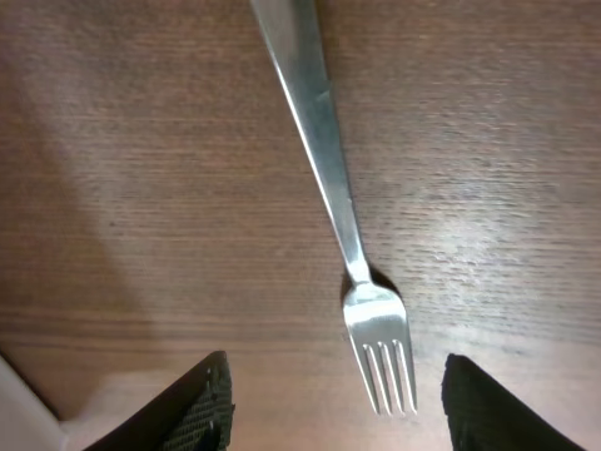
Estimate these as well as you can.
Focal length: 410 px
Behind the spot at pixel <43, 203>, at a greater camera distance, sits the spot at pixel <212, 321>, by 30 millimeters.
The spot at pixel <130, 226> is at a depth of 157 millimeters.
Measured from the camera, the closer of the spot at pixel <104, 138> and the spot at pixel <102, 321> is the spot at pixel <104, 138>.
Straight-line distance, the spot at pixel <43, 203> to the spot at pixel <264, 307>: 91 millimeters.
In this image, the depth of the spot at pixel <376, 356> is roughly 187 millimeters.
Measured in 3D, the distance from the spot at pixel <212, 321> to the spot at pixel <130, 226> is 55 millimeters.
